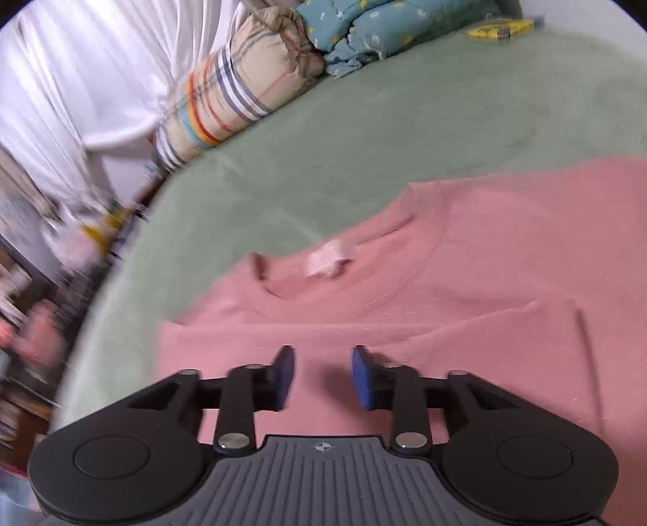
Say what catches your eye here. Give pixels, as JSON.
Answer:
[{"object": "small yellow card", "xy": [500, 28]}]

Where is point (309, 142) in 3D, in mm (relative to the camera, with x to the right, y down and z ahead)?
(-25, -242, 483)

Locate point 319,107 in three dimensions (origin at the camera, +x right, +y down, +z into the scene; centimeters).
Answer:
(-1.1, -39.9, 60.5)

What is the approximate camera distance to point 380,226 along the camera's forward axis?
0.834ft

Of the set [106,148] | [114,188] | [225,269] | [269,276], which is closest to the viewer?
[269,276]

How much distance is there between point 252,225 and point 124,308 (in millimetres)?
355

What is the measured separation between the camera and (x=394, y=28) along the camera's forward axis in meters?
0.600

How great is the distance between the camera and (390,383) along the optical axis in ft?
0.291

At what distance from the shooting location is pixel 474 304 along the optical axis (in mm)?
159

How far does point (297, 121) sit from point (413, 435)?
2.237 feet

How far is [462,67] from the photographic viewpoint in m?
0.408

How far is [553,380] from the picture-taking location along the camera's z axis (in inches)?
4.30

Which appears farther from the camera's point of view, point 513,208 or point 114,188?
point 114,188

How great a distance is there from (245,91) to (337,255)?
82.9 centimetres

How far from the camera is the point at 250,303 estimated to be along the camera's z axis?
0.881 ft

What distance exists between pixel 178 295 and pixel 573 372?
0.447 m

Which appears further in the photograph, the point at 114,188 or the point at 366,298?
the point at 114,188

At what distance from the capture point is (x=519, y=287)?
0.149m
